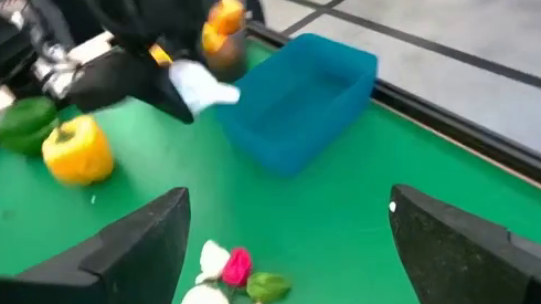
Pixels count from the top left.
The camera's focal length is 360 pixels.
the point at 279,88 z distance from camera = 0.503 meters
the point at 285,219 ↔ the point at 423,9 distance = 2.098 meters
measured distance the point at 269,64 to the point at 508,79 = 1.551 meters
the point at 508,79 range from camera = 1.605 meters
estimated depth of the point at 269,64 = 0.472 meters
